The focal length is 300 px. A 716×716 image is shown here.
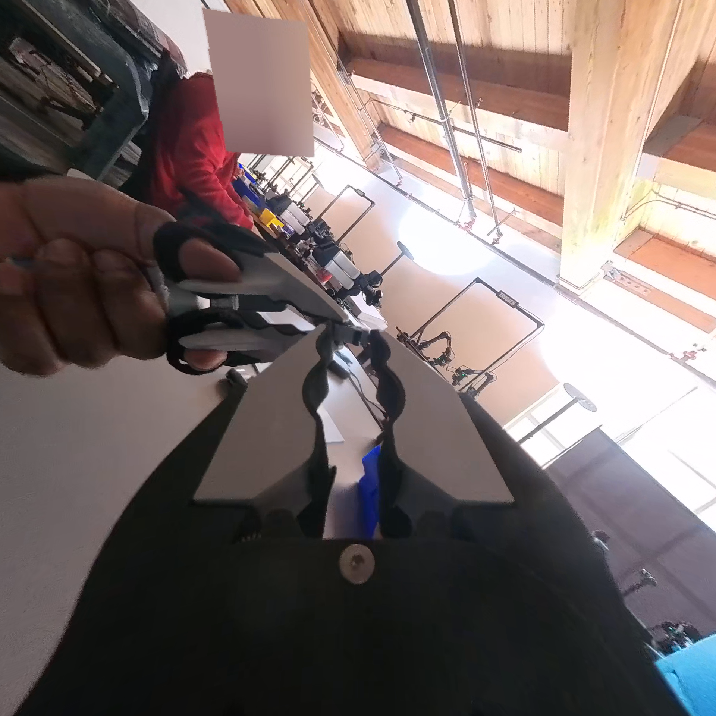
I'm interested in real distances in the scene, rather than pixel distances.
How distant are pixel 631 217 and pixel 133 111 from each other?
3.91 m

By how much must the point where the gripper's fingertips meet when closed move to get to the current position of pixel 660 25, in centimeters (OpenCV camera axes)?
(156.1, -169.8, 139.7)

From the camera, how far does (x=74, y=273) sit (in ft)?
0.43

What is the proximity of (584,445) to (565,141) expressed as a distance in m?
2.87

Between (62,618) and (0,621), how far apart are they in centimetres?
2.0

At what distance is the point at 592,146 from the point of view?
2051 millimetres

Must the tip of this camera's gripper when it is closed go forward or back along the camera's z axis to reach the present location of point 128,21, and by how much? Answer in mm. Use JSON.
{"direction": "forward", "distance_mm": 929}

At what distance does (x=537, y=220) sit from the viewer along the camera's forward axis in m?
3.79

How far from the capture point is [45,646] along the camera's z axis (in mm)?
125

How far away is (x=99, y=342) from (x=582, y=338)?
440.6cm

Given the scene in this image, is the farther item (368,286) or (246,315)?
(368,286)

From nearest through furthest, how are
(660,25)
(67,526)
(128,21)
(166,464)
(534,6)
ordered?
(166,464)
(67,526)
(128,21)
(660,25)
(534,6)

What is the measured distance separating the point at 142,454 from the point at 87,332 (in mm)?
116

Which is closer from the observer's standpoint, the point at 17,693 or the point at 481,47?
the point at 17,693

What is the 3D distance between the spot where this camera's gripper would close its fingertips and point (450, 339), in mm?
3922

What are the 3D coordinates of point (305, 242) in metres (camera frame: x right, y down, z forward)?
(-0.378, -0.838, 2.180)

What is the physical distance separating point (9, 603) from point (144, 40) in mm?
1773

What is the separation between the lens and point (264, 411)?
0.09 meters

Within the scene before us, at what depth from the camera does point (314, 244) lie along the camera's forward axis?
2.06 metres

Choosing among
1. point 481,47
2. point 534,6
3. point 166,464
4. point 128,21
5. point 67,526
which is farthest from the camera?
point 481,47

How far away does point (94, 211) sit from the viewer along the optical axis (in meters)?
0.14

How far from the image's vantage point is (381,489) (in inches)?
13.78

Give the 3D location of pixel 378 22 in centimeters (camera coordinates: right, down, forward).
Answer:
(26.6, -430.8, 385.4)

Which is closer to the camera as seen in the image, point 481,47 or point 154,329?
point 154,329

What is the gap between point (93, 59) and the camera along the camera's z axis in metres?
1.15

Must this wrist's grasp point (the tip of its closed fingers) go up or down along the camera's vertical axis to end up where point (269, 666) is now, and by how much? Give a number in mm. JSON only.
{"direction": "down", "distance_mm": 56}

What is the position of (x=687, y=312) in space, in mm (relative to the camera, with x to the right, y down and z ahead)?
(3311, -460, 3023)
